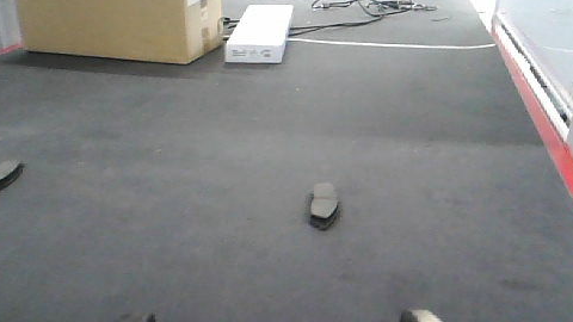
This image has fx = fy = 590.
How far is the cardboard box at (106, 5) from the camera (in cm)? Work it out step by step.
Real size ≈ 50.7 cm
Opposite edges: (17, 1), (221, 11)
Size in pixels = √((221 − 17)² + (11 − 1)²) = 204 px
Depth = focal length × real size / size in pixels = 590 × 50.7 / 204 = 146.6 cm
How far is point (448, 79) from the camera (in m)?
1.33
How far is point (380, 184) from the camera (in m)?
0.84
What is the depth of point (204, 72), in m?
1.39
